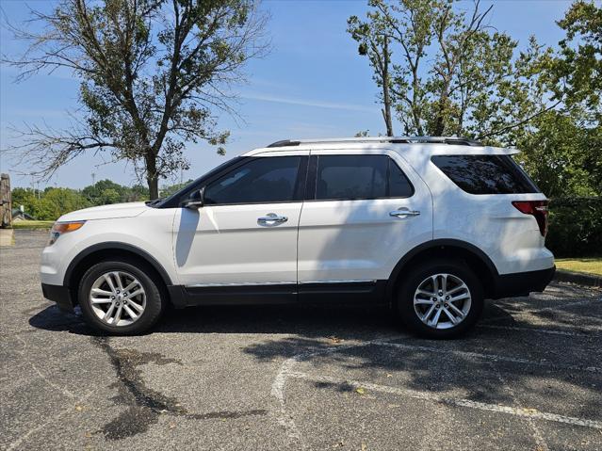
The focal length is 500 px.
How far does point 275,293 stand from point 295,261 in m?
0.36

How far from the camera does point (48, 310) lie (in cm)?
607

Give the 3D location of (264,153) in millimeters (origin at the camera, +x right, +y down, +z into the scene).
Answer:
(-364, -709, 4903)

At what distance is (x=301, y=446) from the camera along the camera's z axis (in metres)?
2.83

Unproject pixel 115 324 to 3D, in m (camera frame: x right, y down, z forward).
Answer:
(-1.81, 0.97, 4.84)

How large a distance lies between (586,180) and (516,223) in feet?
33.2

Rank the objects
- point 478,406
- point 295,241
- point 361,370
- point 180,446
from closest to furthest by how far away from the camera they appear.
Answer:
point 180,446 < point 478,406 < point 361,370 < point 295,241

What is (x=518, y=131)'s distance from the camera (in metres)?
17.7

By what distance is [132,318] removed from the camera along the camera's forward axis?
486 cm

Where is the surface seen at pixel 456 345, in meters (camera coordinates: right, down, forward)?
(1.45, 1.12, 4.61)

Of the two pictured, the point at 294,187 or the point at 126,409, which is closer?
the point at 126,409

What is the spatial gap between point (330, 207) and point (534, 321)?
8.90ft

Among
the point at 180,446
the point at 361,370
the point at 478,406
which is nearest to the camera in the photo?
the point at 180,446

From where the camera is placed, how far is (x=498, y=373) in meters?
3.92

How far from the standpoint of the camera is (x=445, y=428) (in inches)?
120

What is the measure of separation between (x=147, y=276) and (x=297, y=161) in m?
1.84

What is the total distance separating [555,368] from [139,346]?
3.63 meters

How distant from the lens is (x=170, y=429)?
3.02 meters

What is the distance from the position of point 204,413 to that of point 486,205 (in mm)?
3135

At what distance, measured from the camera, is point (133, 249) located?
187 inches

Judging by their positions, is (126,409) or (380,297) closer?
(126,409)

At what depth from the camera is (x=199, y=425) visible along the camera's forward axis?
3.08 metres

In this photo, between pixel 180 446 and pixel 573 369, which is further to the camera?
pixel 573 369
